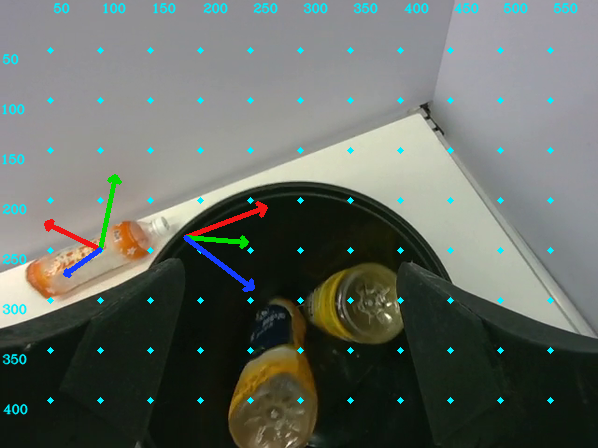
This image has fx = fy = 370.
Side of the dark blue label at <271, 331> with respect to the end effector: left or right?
left

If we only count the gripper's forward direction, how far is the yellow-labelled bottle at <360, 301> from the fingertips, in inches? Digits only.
2.6

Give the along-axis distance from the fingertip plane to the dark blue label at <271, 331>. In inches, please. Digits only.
2.6

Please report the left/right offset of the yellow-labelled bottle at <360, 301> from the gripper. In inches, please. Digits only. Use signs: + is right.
+2.2

